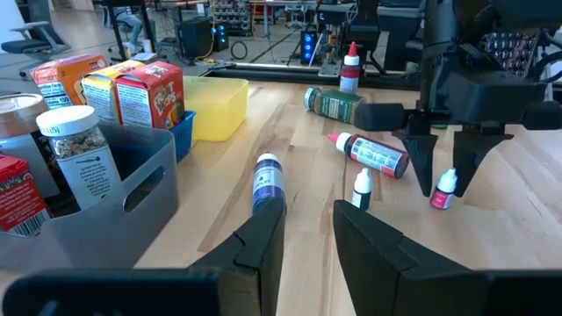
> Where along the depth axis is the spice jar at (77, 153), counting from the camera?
261 mm
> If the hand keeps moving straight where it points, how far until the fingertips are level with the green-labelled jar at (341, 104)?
407 mm
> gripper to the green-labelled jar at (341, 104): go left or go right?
Right
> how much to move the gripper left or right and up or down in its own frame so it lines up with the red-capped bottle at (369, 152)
Right by 100 mm / down by 61 mm
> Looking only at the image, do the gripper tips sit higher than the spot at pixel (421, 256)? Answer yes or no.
Yes
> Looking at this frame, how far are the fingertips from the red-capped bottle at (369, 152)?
278 mm
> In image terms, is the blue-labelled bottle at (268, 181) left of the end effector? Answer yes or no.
Yes
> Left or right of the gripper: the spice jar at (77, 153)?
Left
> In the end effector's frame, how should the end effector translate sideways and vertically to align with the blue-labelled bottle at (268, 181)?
Left by 26 mm / down by 69 mm
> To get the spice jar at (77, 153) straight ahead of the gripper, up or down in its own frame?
Down
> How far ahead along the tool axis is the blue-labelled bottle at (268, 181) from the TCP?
179 mm
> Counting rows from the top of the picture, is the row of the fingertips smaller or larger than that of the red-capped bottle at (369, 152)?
Larger
